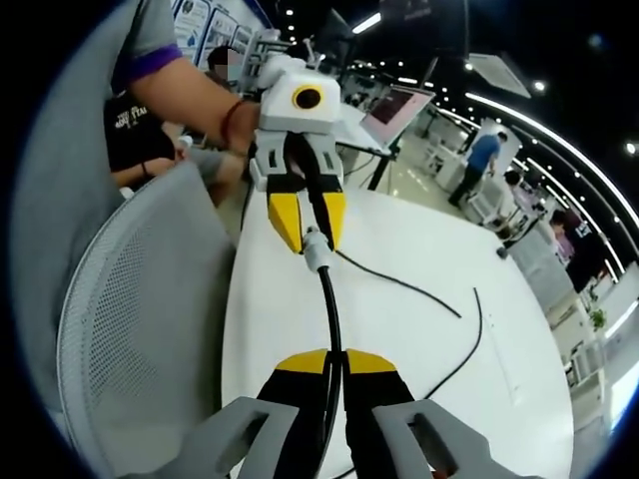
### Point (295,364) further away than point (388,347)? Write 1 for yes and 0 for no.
0

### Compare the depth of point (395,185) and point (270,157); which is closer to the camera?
point (270,157)

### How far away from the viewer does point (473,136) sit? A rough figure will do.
roughly 162 inches

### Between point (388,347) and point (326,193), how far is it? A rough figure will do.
roughly 10 inches

